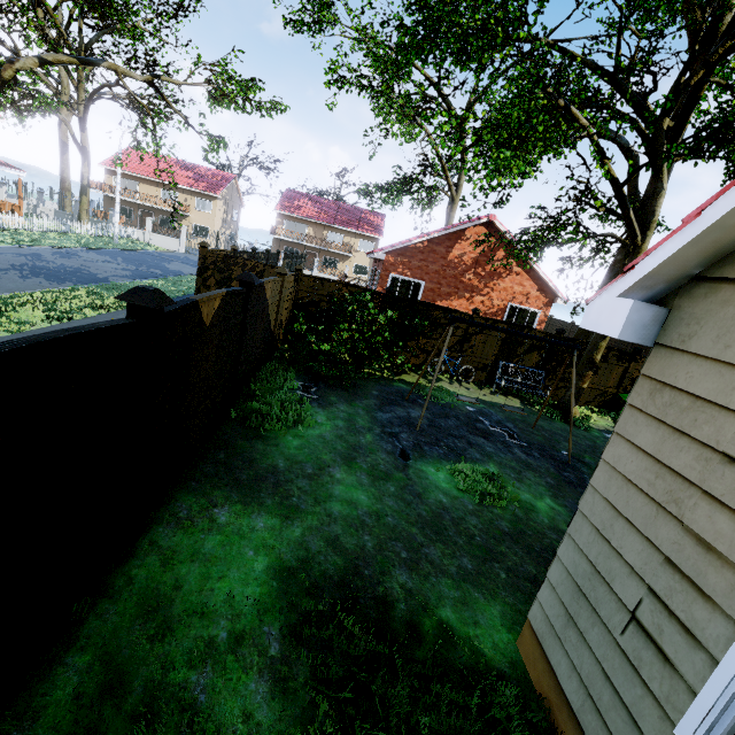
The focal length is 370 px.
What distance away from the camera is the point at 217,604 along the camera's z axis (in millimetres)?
3164

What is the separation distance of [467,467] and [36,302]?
1257cm

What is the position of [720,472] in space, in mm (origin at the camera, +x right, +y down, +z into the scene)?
(2070, 616, 2154)

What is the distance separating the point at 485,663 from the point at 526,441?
6306 millimetres

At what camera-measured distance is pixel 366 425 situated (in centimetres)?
742

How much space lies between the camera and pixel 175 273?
2239 centimetres

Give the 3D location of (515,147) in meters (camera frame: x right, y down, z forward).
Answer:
(5.38, -8.02, 13.41)

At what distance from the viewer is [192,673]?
267 cm

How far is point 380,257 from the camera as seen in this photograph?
19641 mm

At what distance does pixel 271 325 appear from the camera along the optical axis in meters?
8.84

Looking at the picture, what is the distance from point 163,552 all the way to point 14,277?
49.1 feet

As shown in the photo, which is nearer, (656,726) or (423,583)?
(656,726)

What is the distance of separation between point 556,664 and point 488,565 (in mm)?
1530

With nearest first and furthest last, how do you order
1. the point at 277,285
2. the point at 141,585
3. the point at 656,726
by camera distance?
the point at 656,726, the point at 141,585, the point at 277,285

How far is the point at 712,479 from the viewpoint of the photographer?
86.0 inches

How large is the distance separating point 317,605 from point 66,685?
1.84 m

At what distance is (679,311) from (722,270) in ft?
1.13

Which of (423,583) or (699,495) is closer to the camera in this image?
(699,495)

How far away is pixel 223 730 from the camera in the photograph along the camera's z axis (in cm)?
241

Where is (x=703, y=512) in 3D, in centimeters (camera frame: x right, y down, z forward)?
(201, 87, 220)

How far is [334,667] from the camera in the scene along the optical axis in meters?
2.95

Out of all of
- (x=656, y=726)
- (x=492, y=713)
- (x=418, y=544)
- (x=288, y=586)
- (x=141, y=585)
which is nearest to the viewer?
(x=656, y=726)

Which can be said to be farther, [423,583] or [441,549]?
[441,549]
